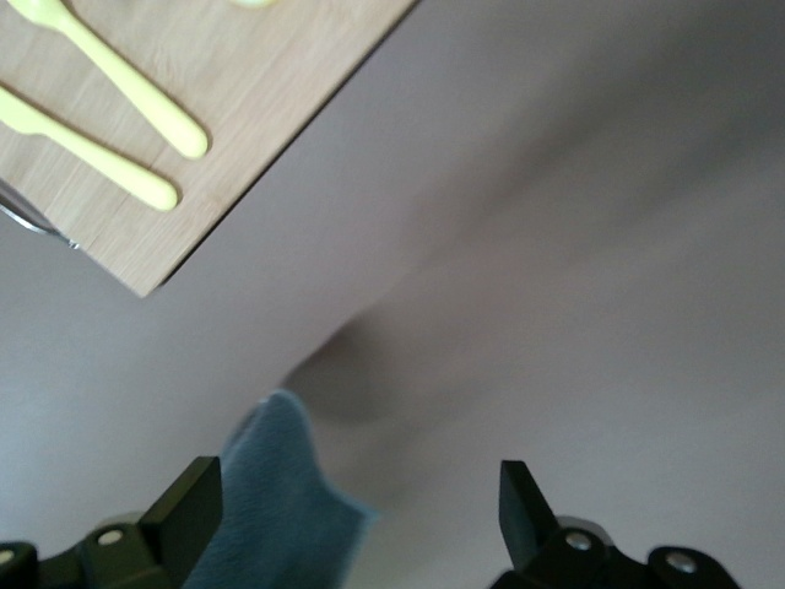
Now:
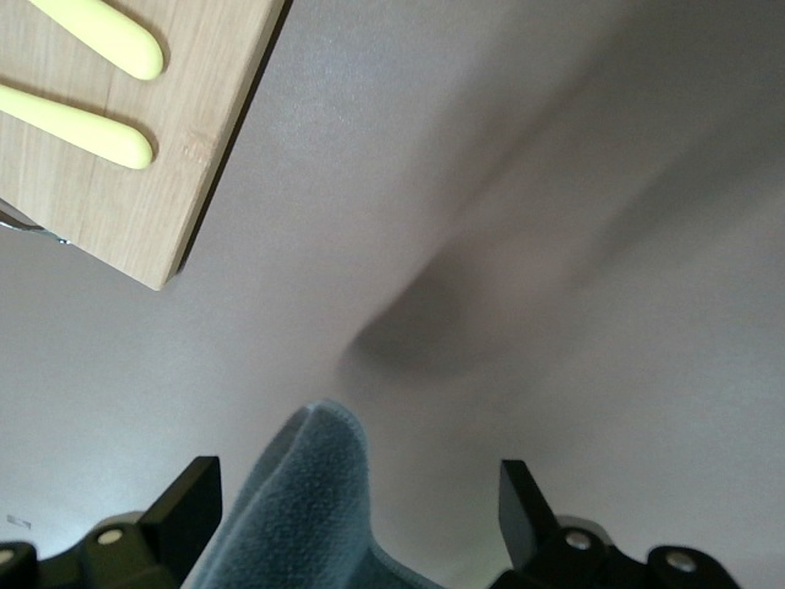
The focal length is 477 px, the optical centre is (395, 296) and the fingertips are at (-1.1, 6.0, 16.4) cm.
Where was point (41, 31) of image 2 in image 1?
[121, 108]
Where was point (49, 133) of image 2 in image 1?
[98, 170]
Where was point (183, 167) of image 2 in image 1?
[196, 216]
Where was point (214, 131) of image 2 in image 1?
[227, 198]
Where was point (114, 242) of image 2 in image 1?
[120, 255]
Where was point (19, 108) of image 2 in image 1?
[79, 148]
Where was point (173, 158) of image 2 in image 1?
[191, 208]
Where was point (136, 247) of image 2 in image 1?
[138, 261]
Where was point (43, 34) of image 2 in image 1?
[122, 111]
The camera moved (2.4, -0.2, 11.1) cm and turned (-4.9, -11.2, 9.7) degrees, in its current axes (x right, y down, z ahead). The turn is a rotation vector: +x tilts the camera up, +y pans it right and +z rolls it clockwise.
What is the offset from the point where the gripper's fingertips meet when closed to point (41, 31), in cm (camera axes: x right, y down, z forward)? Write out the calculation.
In image 1: (121, 108)
Lens distortion: small
Corrected for the turn = (121, 108) rotated by (4.9, 11.2, -9.7) degrees = (199, 118)
Shift in x = 199 − 41 = 158 px
Pixels from centre = 199 − 395 = -196 px
Depth = (focal length × move right − pixels from centre × move ahead) ÷ shift = (477 × 2.4 − (-196) × 11.1) ÷ 158 = (1144.8 − (-2175.6)) ÷ 158 = 3320.4 ÷ 158 = 21.0 cm
Right of the camera ≈ -15.8 cm
Down from the camera ≈ -11.8 cm
Offset = (right, down, depth) − fingertips = (-15.8, -11.8, 21.0) − (-1.1, 6.0, 16.4) = (-14.7, -17.8, 4.6) cm
Between the fingers? no
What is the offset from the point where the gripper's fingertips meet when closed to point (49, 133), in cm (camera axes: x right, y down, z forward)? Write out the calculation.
In image 1: (98, 170)
Lens distortion: small
Corrected for the turn = (98, 170) rotated by (4.9, 11.2, -9.7) degrees = (192, 181)
Shift in x = 192 − 49 = 143 px
Pixels from centre = 192 − 395 = -203 px
Depth = (focal length × move right − pixels from centre × move ahead) ÷ shift = (477 × 2.4 − (-203) × 11.1) ÷ 143 = (1144.8 − (-2253.3)) ÷ 143 = 3398.1 ÷ 143 = 23.8 cm
Right of the camera ≈ -17.5 cm
Down from the camera ≈ -8.2 cm
Offset = (right, down, depth) − fingertips = (-17.5, -8.2, 23.8) − (-1.1, 6.0, 16.4) = (-16.4, -14.2, 7.4) cm
Between the fingers? no
